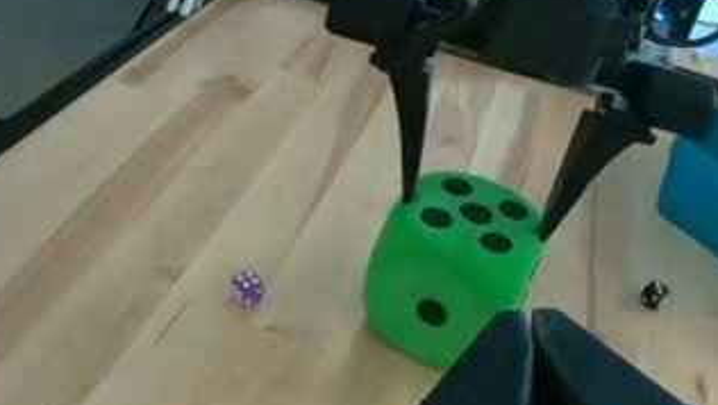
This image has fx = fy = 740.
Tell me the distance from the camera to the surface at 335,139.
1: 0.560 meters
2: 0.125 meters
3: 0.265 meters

1

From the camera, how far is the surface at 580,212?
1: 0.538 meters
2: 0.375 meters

1

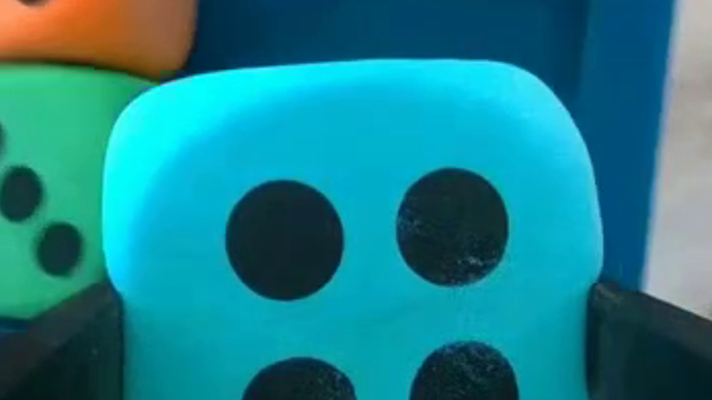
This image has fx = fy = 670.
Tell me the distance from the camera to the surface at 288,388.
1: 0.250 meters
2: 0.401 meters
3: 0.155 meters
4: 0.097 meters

4

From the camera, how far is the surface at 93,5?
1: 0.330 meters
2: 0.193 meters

2

